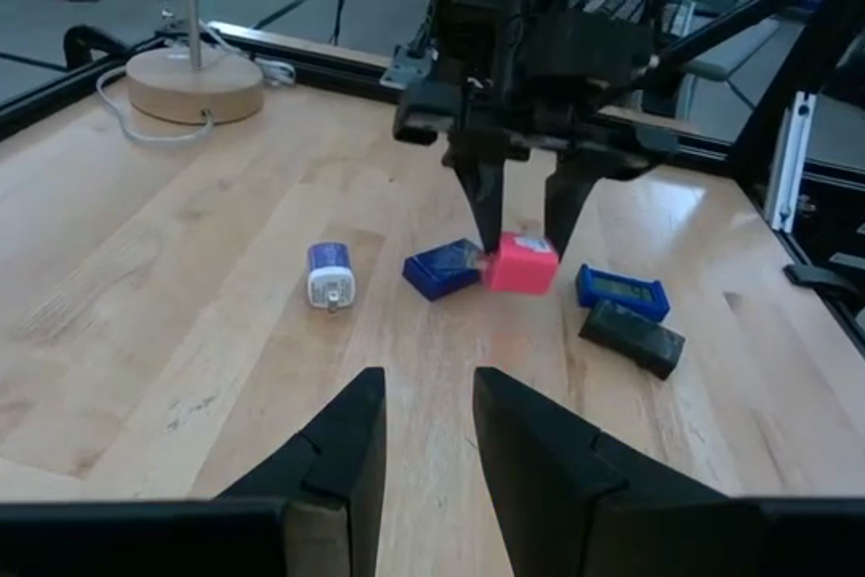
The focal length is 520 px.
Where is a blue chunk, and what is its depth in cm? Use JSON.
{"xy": [441, 273], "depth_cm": 36.4}
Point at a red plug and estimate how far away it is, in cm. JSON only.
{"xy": [523, 266], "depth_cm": 32.4}
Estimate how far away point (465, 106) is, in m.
0.317
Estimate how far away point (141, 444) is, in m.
0.254
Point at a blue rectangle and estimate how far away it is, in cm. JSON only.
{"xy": [639, 295], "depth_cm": 37.8}
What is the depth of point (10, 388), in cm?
26.7
